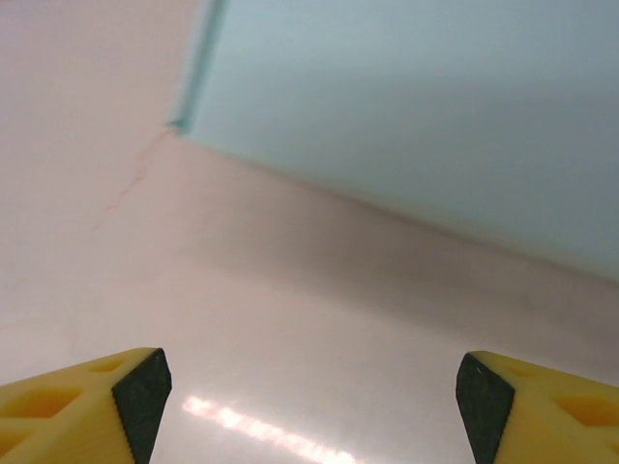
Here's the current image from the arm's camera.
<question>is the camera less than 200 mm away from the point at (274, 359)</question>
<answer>yes</answer>
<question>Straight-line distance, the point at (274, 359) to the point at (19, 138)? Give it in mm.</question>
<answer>roughly 159 mm</answer>
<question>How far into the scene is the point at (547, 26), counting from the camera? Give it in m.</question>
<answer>roughly 0.078 m</answer>
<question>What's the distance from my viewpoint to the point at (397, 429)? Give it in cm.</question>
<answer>roughly 12.8 cm</answer>
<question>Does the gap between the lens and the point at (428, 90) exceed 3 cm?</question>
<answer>yes</answer>
